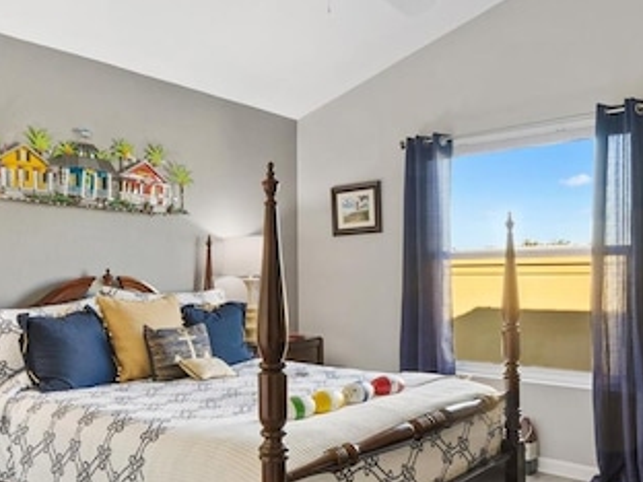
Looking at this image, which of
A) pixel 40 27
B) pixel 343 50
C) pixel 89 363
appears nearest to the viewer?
pixel 89 363

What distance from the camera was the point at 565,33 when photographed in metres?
3.77

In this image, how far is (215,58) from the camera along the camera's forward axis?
4150 mm

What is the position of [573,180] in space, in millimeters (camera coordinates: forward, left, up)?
(3857, -1546, 363)

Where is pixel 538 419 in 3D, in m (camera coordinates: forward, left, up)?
(3.83, -1.36, -1.12)

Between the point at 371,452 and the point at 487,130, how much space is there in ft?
8.59

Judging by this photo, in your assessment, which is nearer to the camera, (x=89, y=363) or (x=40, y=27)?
(x=89, y=363)

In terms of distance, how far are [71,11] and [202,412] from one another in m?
2.32

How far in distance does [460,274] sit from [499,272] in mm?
284

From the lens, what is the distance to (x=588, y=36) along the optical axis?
368 cm

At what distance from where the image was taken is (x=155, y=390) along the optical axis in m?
2.83

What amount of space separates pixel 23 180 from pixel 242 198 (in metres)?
1.63

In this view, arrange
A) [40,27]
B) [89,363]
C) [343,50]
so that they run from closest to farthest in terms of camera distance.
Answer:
1. [89,363]
2. [40,27]
3. [343,50]

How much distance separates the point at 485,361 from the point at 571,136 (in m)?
1.58

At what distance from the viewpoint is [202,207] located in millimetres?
4485

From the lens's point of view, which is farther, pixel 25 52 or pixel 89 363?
pixel 25 52

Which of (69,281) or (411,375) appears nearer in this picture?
(411,375)

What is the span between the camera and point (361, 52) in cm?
439

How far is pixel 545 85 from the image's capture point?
3.84 meters

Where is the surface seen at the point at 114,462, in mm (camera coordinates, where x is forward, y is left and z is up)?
(2156, 728, -783)

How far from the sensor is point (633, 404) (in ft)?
11.0

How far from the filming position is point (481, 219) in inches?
168

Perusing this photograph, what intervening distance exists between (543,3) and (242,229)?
2.52 metres
